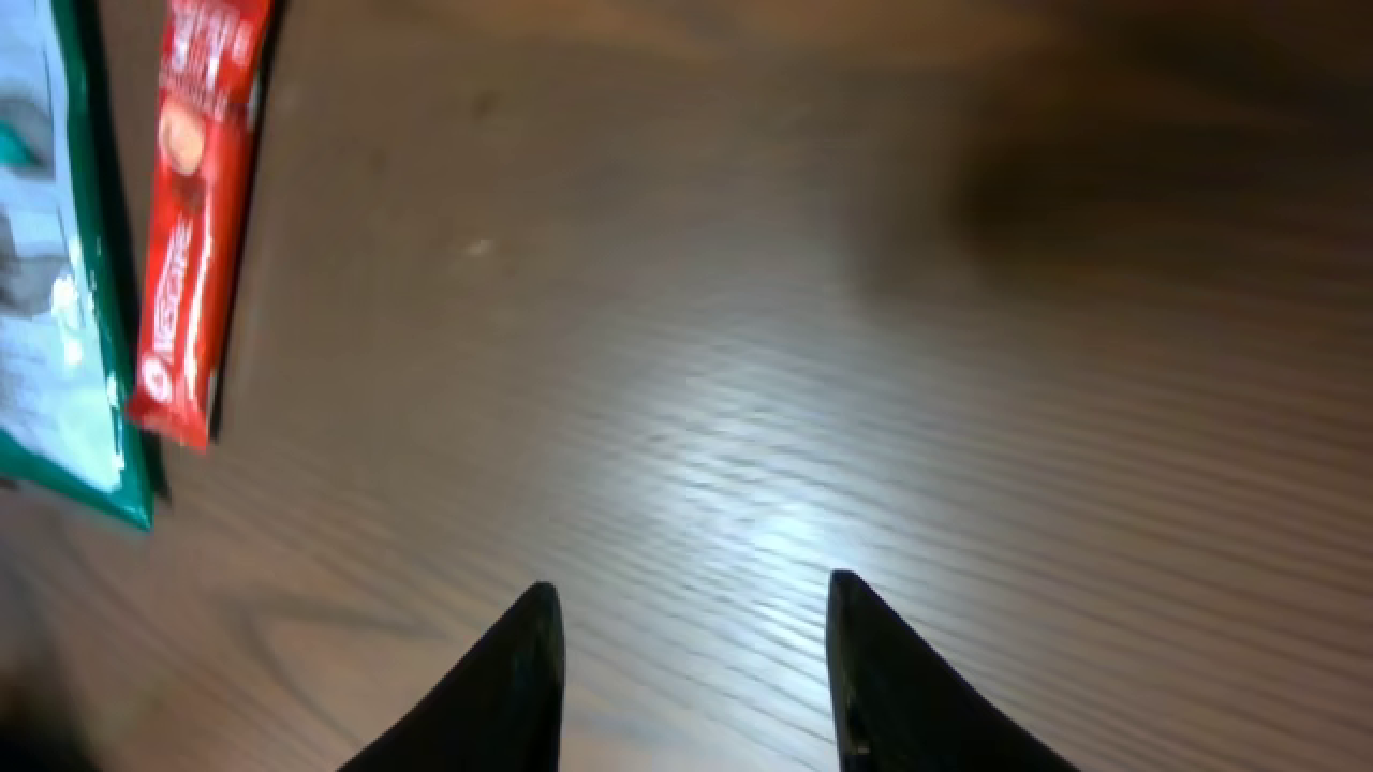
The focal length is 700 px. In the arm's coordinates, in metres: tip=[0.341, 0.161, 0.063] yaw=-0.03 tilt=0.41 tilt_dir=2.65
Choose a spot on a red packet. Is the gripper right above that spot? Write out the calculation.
Red packet: at (211, 215)
Where the gripper would land: (798, 458)
Error right in the image ≈ -0.174 m
Error up in the image ≈ 0.054 m
Image right, in the arm's axes = (cos(yaw), sin(yaw)) = (cos(-0.03), sin(-0.03)) = (1.000, -0.030)
Image up, in the arm's axes = (-sin(yaw), cos(yaw)) = (0.030, 1.000)
Move = error right · image right + error up · image up = -0.174 · (1.000, -0.030) + 0.054 · (0.030, 1.000) = (-0.172, 0.059) m
Goal = tip + move = (0.341, 0.161) + (-0.172, 0.059) = (0.169, 0.220) m
Length of the move = √((-0.172)² + 0.059²) = 0.182 m
Lined up (within 0.02 m)? 0.182 ≥ 0.02, so no
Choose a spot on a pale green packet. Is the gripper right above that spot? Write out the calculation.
Pale green packet: at (69, 438)
Where the gripper would land: (798, 458)
Error right in the image ≈ -0.258 m
Error up in the image ≈ -0.025 m (as if seen from straight overhead; perspective puts the point's pixel above the landing spot)
Image right, in the arm's axes = (cos(yaw), sin(yaw)) = (cos(-0.03), sin(-0.03)) = (1.000, -0.030)
Image up, in the arm's axes = (-sin(yaw), cos(yaw)) = (0.030, 1.000)
Move = error right · image right + error up · image up = -0.258 · (1.000, -0.030) + (-0.025) · (0.030, 1.000) = (-0.259, -0.017) m
Goal = tip + move = (0.341, 0.161) + (-0.259, -0.017) = (0.082, 0.144) m
Length of the move = √((-0.259)² + (-0.017)²) = 0.260 m
Lined up (within 0.02 m)? 0.260 ≥ 0.02, so no
